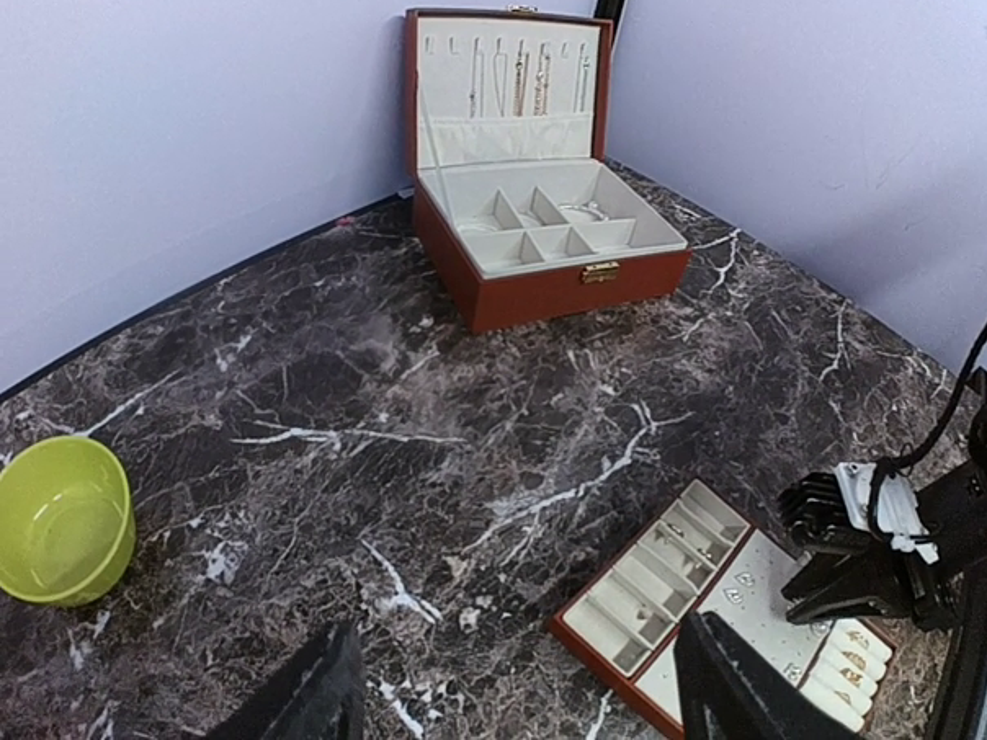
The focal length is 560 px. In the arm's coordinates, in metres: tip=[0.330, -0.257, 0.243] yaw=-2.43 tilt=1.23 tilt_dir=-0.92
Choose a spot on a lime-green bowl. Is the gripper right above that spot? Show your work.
Lime-green bowl: at (67, 512)
Spot straight below the gripper: below the picture
Error right in the picture ≈ -0.266 m
Error up in the picture ≈ 0.101 m
Picture right, in the arm's axes = (cos(yaw), sin(yaw)) = (cos(-2.43), sin(-2.43)) = (-0.757, -0.653)
Picture up, in the arm's axes = (-sin(yaw), cos(yaw)) = (0.653, -0.757)
Move = error right * picture right + error up * picture up = -0.266 * (-0.757, -0.653) + 0.101 * (0.653, -0.757) = (0.267, 0.097) m
Target = tip + move = (0.330, -0.257) + (0.267, 0.097) = (0.597, -0.160) m
Length of the move = sqrt(0.267^2 + 0.097^2) = 0.284 m
Lined up (within 0.02 m)? 0.284 >= 0.02, so no
